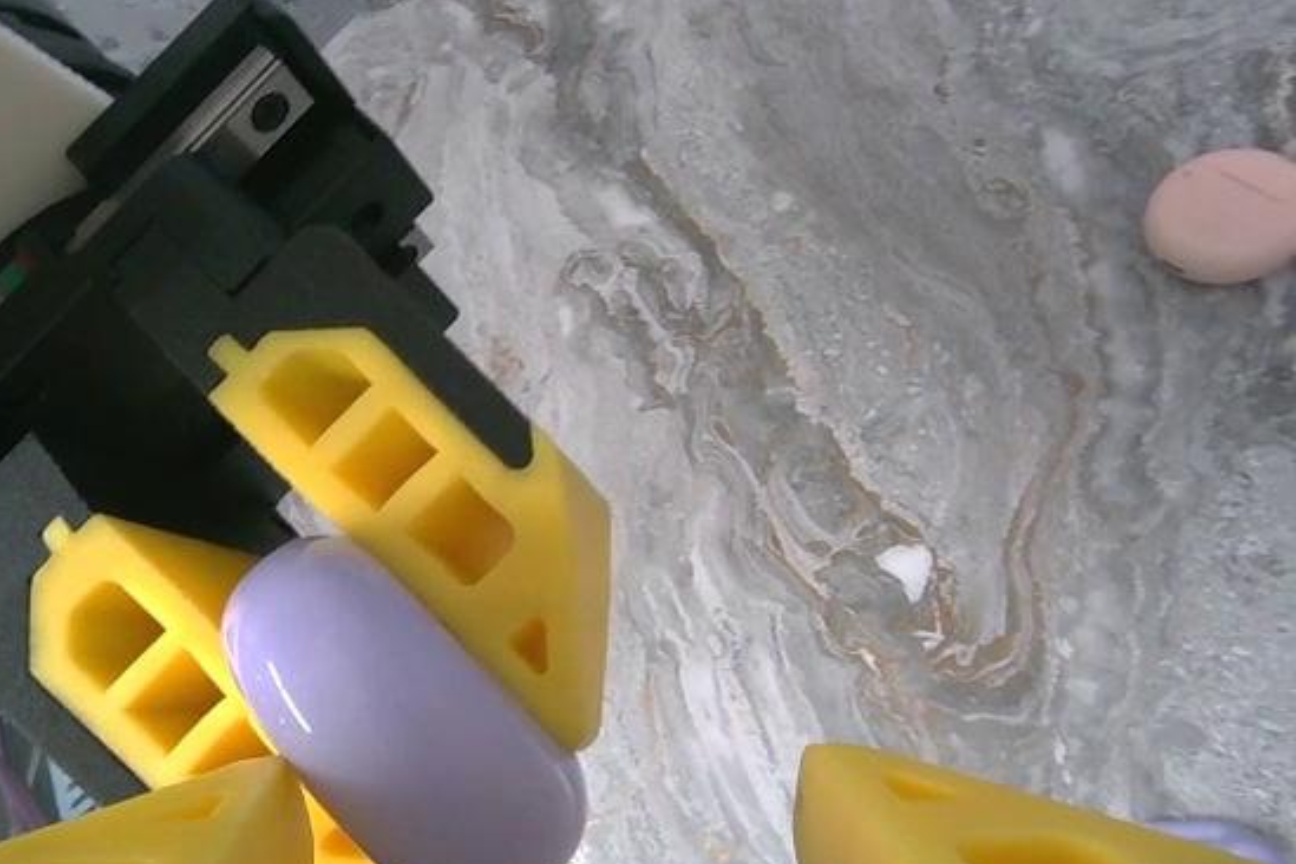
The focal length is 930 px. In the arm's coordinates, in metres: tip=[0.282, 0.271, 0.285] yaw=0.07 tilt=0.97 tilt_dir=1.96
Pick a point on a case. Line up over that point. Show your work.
Case: at (402, 730)
Where the gripper would land: (554, 792)
Offset right in the image ≈ -0.009 m
Offset up in the image ≈ 0.005 m
Image right, in the arm's axes = (cos(yaw), sin(yaw)) = (cos(0.07), sin(0.07)) = (0.998, 0.070)
Image up, in the arm's axes = (-sin(yaw), cos(yaw)) = (-0.070, 0.998)
Move = offset right * image right + offset up * image up = -0.009 * (0.998, 0.070) + 0.005 * (-0.070, 0.998) = (-0.009, 0.004) m
Goal = tip + move = (0.282, 0.271) + (-0.009, 0.004) = (0.273, 0.275) m
Length of the move = sqrt((-0.009)^2 + 0.004^2) = 0.010 m
Lined up before the move (within 0.02 m)? 0.010 < 0.02, so yes
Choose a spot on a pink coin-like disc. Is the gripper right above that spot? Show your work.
Pink coin-like disc: at (1219, 216)
Where the gripper would land: (554, 792)
Offset right in the image ≈ 0.146 m
Offset up in the image ≈ 0.197 m
Image right, in the arm's axes = (cos(yaw), sin(yaw)) = (cos(0.07), sin(0.07)) = (0.998, 0.070)
Image up, in the arm's axes = (-sin(yaw), cos(yaw)) = (-0.070, 0.998)
Move = offset right * image right + offset up * image up = 0.146 * (0.998, 0.070) + 0.197 * (-0.070, 0.998) = (0.132, 0.207) m
Goal = tip + move = (0.282, 0.271) + (0.132, 0.207) = (0.414, 0.478) m
Length of the move = sqrt(0.132^2 + 0.207^2) = 0.246 m
Lined up (within 0.02 m)? 0.246 >= 0.02, so no
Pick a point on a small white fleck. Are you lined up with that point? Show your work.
Small white fleck: at (905, 570)
Where the gripper would land: (554, 792)
Offset right in the image ≈ 0.023 m
Offset up in the image ≈ 0.096 m
Image right, in the arm's axes = (cos(yaw), sin(yaw)) = (cos(0.07), sin(0.07)) = (0.998, 0.070)
Image up, in the arm's axes = (-sin(yaw), cos(yaw)) = (-0.070, 0.998)
Move = offset right * image right + offset up * image up = 0.023 * (0.998, 0.070) + 0.096 * (-0.070, 0.998) = (0.016, 0.097) m
Goal = tip + move = (0.282, 0.271) + (0.016, 0.097) = (0.298, 0.368) m
Length of the move = sqrt(0.016^2 + 0.097^2) = 0.098 m
Lined up (within 0.02 m)? 0.098 >= 0.02, so no
